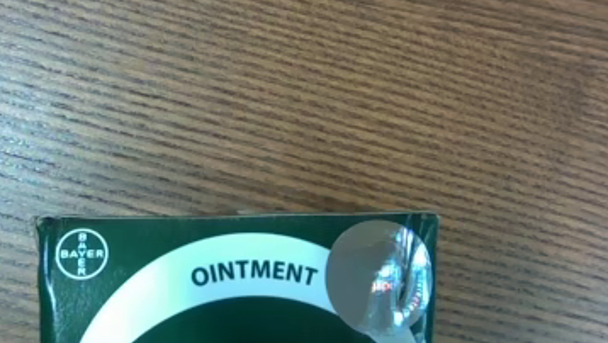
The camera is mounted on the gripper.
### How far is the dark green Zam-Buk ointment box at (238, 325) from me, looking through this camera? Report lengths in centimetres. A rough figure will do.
Around 8 centimetres.

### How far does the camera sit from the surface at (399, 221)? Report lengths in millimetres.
Depth: 92 millimetres.

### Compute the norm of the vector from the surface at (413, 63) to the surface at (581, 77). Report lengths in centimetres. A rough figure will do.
It comes to 4 centimetres.

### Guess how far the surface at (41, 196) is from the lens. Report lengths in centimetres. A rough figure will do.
Looks like 10 centimetres.

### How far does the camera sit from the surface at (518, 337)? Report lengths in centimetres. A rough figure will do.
Around 12 centimetres.

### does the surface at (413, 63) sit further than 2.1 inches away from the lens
Yes

